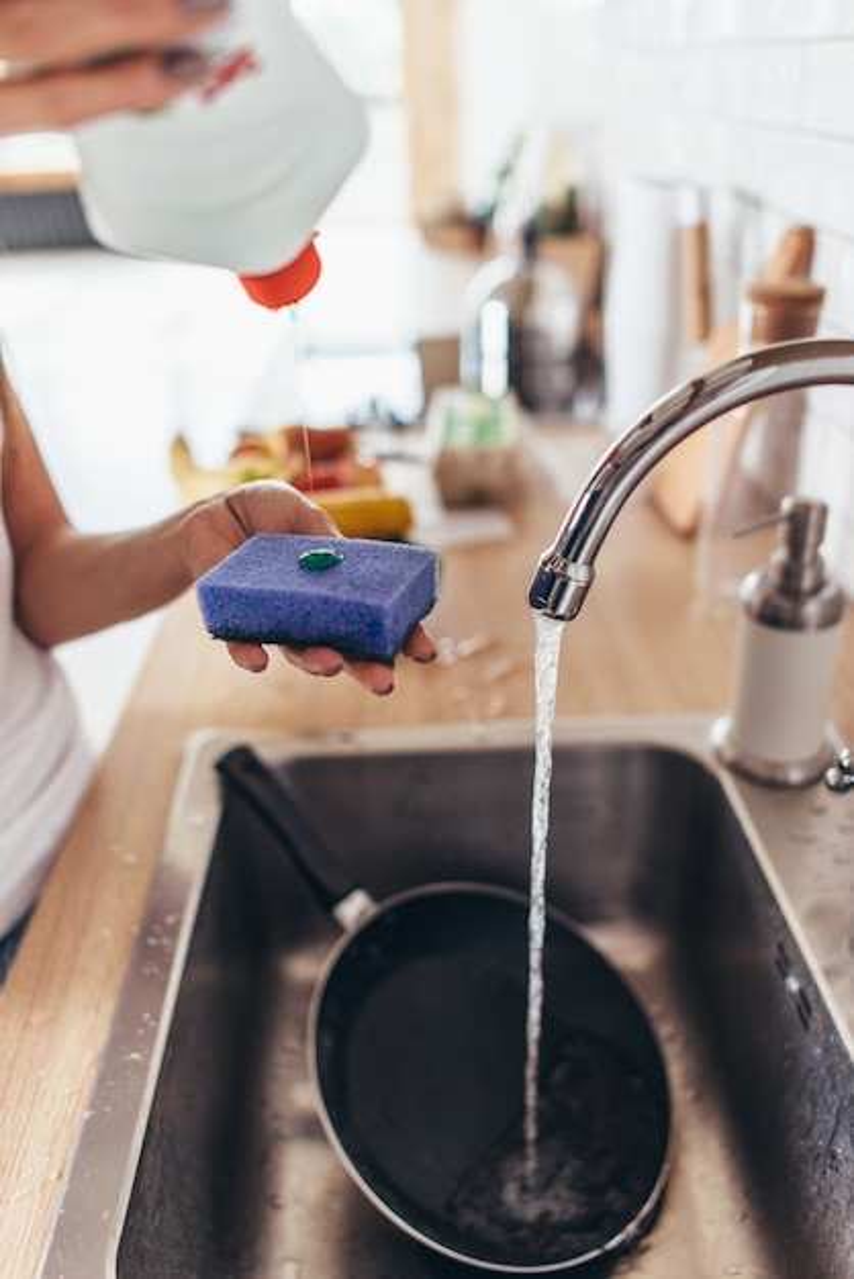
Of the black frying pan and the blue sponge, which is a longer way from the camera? the black frying pan
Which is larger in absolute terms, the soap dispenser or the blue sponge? the soap dispenser
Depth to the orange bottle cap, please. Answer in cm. 58.5 centimetres
